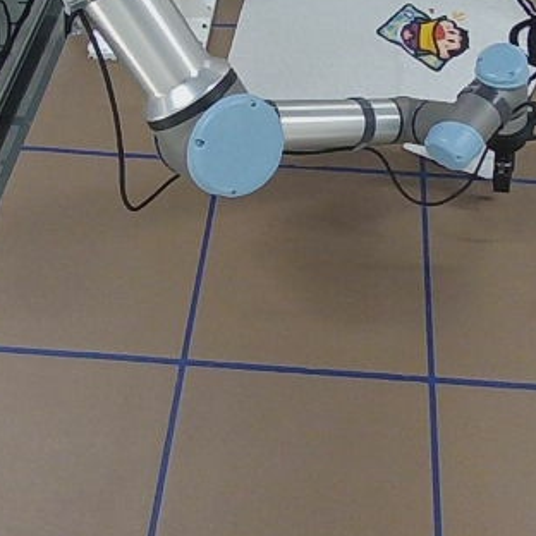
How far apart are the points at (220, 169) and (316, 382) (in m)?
0.47
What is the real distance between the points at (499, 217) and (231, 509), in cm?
67.8
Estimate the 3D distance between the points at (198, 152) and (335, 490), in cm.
55.6
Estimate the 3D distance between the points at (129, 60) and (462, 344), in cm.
69.9
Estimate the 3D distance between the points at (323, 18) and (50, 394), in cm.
98.5
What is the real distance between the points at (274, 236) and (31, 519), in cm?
56.5
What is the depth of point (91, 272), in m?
1.12
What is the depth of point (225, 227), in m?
1.17
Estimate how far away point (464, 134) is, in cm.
91.0
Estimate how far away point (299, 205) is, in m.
1.20
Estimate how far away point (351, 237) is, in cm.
115.4
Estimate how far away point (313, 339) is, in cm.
104.4
